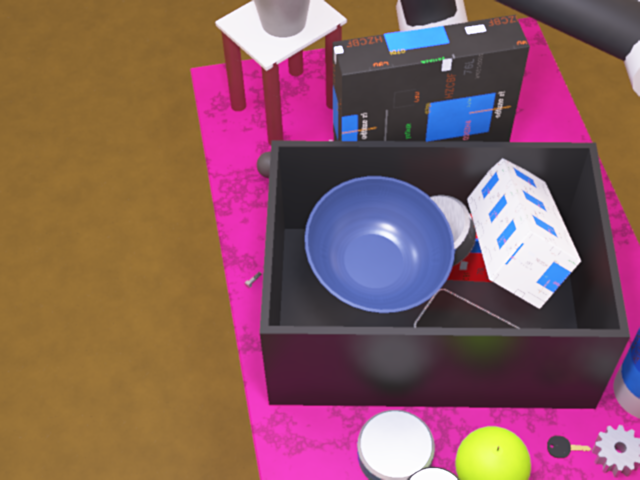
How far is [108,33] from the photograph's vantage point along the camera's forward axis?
2.837 meters

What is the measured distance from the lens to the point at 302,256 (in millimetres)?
1302

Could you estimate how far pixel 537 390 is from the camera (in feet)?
3.744

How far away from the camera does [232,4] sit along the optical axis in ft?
9.504

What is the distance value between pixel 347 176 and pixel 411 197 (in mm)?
115

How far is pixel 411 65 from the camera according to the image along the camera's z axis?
43.83 inches

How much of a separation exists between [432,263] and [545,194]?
0.165m

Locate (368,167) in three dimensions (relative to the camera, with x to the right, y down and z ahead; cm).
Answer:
(5.8, -8.7, 122.0)

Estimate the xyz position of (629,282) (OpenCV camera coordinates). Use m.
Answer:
(0.389, 0.053, 1.276)

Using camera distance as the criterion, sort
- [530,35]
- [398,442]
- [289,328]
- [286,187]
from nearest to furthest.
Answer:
[289,328], [398,442], [286,187], [530,35]

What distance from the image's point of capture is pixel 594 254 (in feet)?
3.787

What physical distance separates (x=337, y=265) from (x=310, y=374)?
0.411ft

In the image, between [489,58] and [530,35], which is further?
[530,35]

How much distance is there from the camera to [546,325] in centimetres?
123.9

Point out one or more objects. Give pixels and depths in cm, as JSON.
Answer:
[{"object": "gear", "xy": [614, 458], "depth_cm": 112.0}, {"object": "box", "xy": [521, 233], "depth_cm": 104.8}]

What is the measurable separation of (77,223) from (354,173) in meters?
1.386

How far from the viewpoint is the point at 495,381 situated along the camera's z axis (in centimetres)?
112.5

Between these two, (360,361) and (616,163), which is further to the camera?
(616,163)
